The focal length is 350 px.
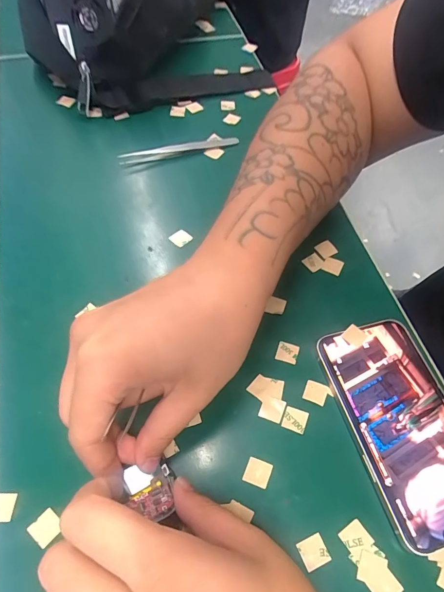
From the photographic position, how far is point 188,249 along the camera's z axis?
310mm

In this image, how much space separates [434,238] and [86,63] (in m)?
1.307

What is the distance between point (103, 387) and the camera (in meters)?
0.154

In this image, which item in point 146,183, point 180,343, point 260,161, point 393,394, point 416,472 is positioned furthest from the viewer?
point 146,183

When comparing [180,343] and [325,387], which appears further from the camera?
[325,387]

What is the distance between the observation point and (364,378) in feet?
0.746

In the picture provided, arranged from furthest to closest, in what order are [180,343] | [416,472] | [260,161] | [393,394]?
[260,161] > [393,394] > [416,472] > [180,343]

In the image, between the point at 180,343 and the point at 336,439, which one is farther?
the point at 336,439

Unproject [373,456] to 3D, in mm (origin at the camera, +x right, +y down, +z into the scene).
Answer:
(94, 99, 197)

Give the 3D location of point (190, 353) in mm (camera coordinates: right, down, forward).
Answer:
(-15, 29, 168)

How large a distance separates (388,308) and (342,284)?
40 millimetres

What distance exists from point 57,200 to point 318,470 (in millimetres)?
319

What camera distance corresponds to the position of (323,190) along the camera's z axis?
0.256m

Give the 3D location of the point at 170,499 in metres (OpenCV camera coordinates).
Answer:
(-0.029, 0.114, 0.181)

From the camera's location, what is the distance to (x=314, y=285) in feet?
0.934

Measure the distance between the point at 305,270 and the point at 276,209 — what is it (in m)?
0.088

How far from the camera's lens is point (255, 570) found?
0.414ft

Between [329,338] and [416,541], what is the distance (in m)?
0.135

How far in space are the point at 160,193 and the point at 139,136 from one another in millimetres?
94

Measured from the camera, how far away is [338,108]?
0.269 meters

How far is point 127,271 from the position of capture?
0.302 m

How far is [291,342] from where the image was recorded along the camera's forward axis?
0.253m

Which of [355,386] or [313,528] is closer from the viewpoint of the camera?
[313,528]
